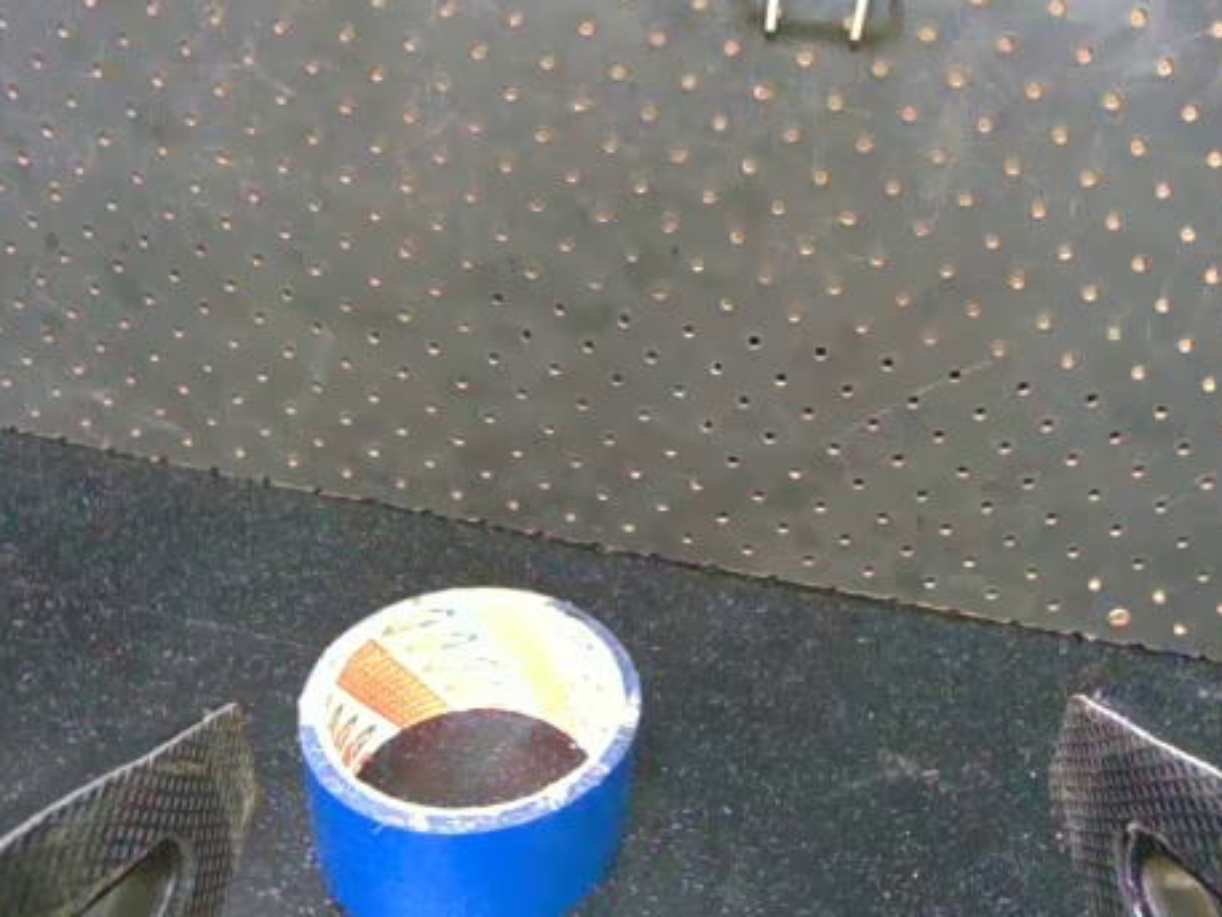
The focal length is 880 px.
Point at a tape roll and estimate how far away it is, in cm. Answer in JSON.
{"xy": [466, 650], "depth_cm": 27.3}
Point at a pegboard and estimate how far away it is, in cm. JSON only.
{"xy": [977, 314], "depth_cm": 32.0}
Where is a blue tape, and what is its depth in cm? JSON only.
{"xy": [509, 862], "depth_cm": 20.8}
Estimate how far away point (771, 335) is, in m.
0.335
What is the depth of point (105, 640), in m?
0.307
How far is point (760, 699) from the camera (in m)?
0.315
